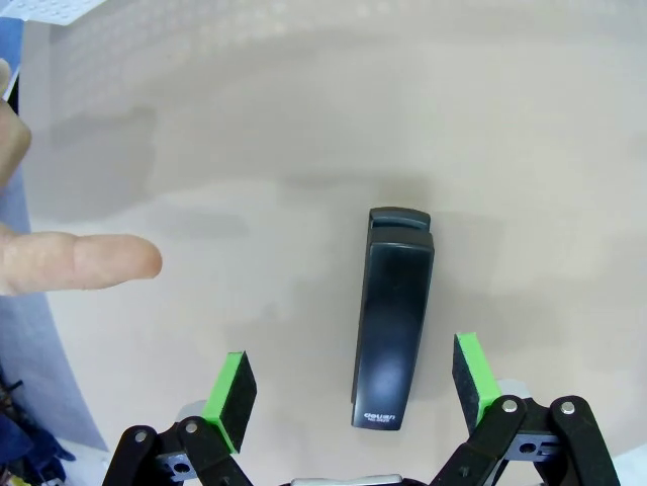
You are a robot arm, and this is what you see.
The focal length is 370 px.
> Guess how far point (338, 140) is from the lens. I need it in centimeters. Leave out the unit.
19.4
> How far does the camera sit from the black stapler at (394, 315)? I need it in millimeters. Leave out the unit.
157
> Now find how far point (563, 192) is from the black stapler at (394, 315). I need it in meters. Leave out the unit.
0.126
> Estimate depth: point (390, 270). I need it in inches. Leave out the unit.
5.9
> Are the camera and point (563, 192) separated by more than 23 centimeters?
No
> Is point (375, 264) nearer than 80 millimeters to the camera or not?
No
